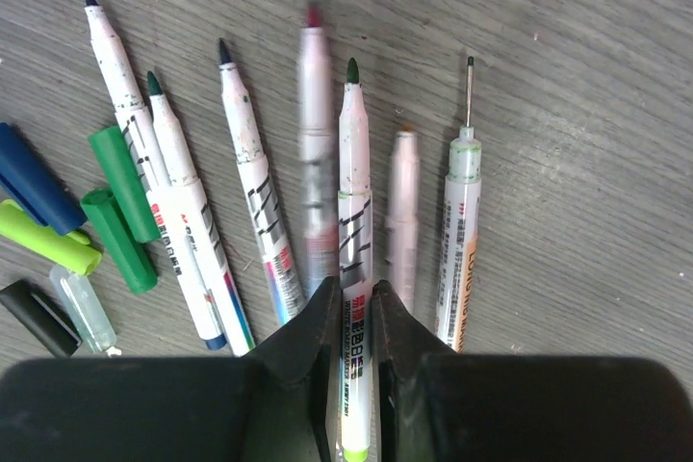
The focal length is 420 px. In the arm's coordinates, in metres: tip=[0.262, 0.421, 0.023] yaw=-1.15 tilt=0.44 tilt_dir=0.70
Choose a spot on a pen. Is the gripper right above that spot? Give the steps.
Pen: pixel (353, 193)
Going straight down, the gripper lands at: (358, 272)
Offset right in the picture ≈ 0.002 m
Offset up in the picture ≈ 0.039 m
Picture right, in the arm's axes = (cos(yaw), sin(yaw)) = (cos(-1.15), sin(-1.15)) = (0.408, -0.913)
Picture up, in the arm's axes = (-sin(yaw), cos(yaw)) = (0.913, 0.408)
Move = offset right * picture right + offset up * picture up = 0.002 * (0.408, -0.913) + 0.039 * (0.913, 0.408) = (0.036, 0.014) m
New position = tip + move = (0.262, 0.421) + (0.036, 0.014) = (0.298, 0.435) m
Distance to move = sqrt(0.036^2 + 0.014^2) = 0.039 m
Lined up (within 0.02 m)? 0.039 >= 0.02, so no
